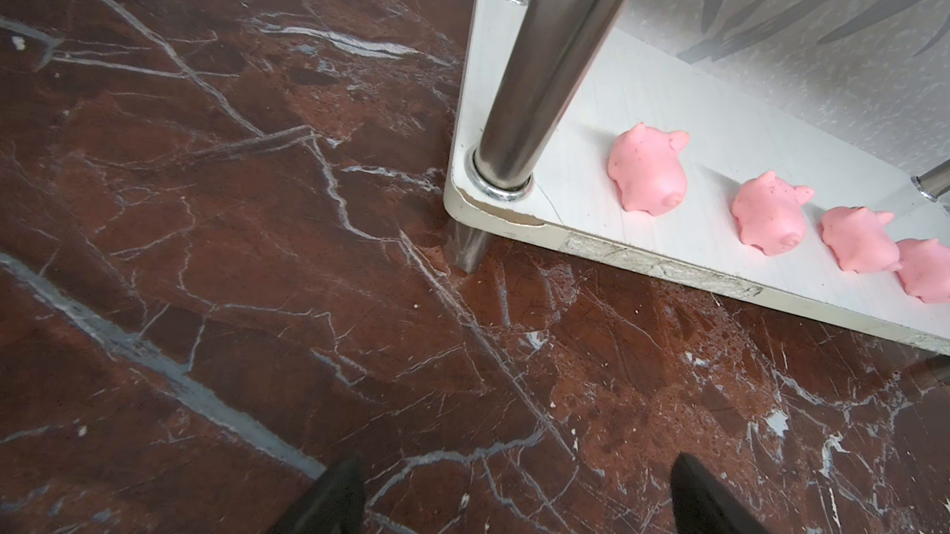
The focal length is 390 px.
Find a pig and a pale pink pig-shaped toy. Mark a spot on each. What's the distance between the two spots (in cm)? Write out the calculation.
Pig: at (852, 228), depth: about 24.0 cm
Pale pink pig-shaped toy: at (643, 164), depth: about 17.7 cm
Offset in the image plane: about 15.2 cm
Depth offset = 24.0 - 17.7 = 6.3 cm
Total distance = sqrt(offset in the image plane^2 + depth offset^2) = sqrt(15.2^2 + 6.3^2) = 16.5 cm
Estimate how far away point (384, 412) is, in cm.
16.5
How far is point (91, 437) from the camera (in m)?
0.13
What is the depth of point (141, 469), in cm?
12.9
